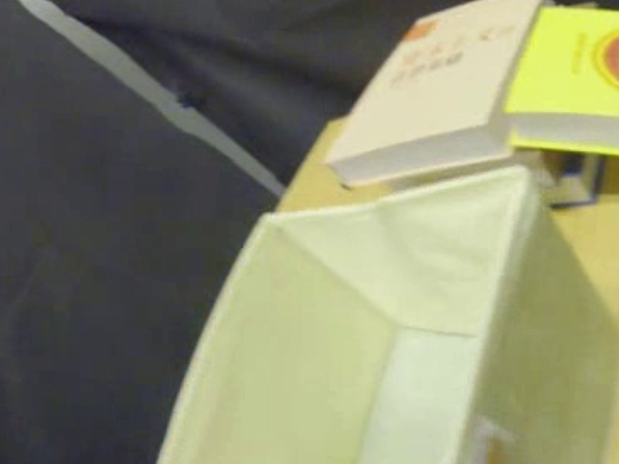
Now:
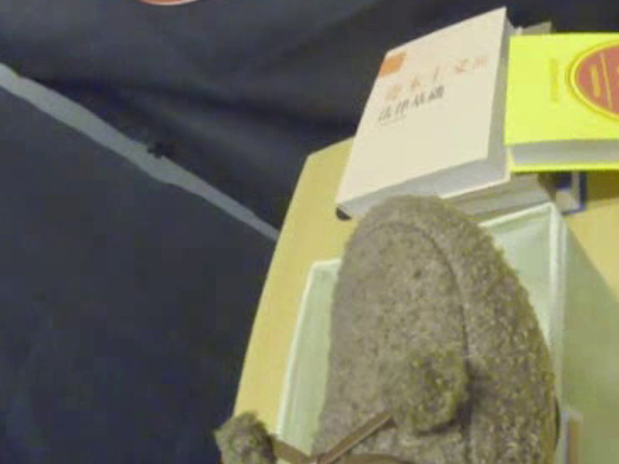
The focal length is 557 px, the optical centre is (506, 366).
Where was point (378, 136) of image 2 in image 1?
[385, 98]
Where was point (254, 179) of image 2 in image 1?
[273, 138]
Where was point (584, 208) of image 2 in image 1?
[594, 201]
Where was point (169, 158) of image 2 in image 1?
[196, 110]
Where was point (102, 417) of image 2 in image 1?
[82, 364]
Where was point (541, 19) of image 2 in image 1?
[585, 0]
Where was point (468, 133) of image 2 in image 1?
[474, 99]
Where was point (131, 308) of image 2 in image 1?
[130, 257]
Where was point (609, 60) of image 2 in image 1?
out of view
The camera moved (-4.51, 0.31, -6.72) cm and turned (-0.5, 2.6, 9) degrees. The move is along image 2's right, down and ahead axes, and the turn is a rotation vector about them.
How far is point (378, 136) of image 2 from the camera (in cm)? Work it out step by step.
In image 1: (385, 98)
Lens distortion: too large to triangulate
Depth ≈ 50.0 cm
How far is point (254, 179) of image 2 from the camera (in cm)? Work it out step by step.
In image 1: (273, 138)
Lens distortion: too large to triangulate
Depth ≈ 89.1 cm
